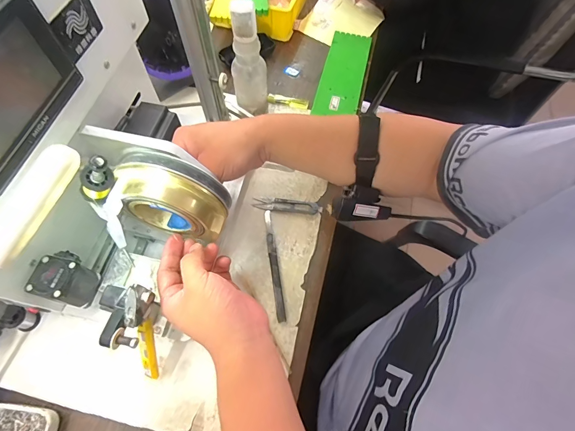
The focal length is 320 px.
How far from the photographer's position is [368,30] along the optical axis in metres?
0.675

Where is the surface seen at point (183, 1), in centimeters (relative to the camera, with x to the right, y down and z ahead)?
(-10.9, -22.4, 32.3)

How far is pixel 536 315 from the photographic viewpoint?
0.802 feet

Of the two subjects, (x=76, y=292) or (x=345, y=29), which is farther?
(x=345, y=29)

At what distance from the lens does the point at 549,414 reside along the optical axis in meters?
0.204

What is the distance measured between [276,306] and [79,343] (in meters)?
0.256

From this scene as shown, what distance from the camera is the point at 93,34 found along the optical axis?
30.4 centimetres

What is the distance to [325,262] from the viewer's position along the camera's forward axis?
463 mm

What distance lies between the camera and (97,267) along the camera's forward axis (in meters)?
0.431

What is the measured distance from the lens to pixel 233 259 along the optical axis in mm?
463

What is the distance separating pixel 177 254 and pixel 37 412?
0.236 metres

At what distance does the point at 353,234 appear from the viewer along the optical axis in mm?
559

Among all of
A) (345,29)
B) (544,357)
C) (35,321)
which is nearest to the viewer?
(544,357)

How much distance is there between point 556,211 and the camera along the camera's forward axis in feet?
0.843

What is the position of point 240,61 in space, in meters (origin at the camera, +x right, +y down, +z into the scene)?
(-0.072, -0.239, 0.484)

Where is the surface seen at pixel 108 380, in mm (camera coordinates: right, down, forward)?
(-219, 201, 393)

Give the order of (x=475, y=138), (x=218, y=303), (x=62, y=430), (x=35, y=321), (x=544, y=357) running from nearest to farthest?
(x=544, y=357), (x=218, y=303), (x=475, y=138), (x=62, y=430), (x=35, y=321)

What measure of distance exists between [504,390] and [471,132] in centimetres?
24.2

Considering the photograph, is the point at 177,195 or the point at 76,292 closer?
the point at 177,195

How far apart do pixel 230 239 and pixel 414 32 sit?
661mm

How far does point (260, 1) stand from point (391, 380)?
624 millimetres

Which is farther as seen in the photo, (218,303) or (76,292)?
(76,292)

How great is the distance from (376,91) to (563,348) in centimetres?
83.5
